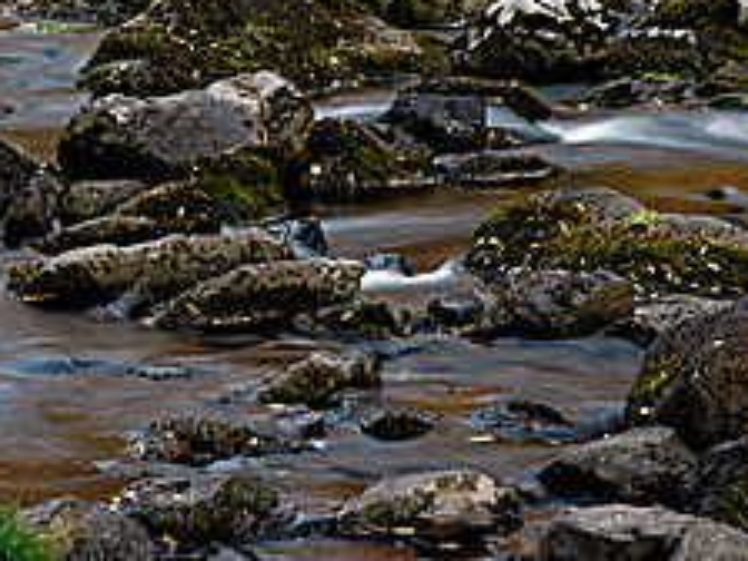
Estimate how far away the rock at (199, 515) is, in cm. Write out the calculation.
Endpoints: (117, 510), (282, 498)
Actual span ≈ 37.1 cm
Apparent span = sqrt((282 - 117)^2 + (510 - 498)^2) = 165 px
Focal length ≈ 3900 px
Distance from the camera = focal length * actual span / apparent span = 3900 * 37.1 / 165 = 876.9 cm
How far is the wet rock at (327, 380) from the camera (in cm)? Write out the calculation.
Endpoints: (259, 389), (382, 382)
Actual span ≈ 32.8 cm
Apparent span = sqrt((382 - 259)^2 + (389 - 382)^2) = 123 px
Distance from the camera = focal length * actual span / apparent span = 3900 * 32.8 / 123 = 1040.0 cm
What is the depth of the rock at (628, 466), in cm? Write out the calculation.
Endpoints: (541, 468), (697, 474)
Actual span ≈ 36.7 cm
Apparent span = sqrt((697 - 541)^2 + (474 - 468)^2) = 156 px
Distance from the camera = focal length * actual span / apparent span = 3900 * 36.7 / 156 = 917.5 cm
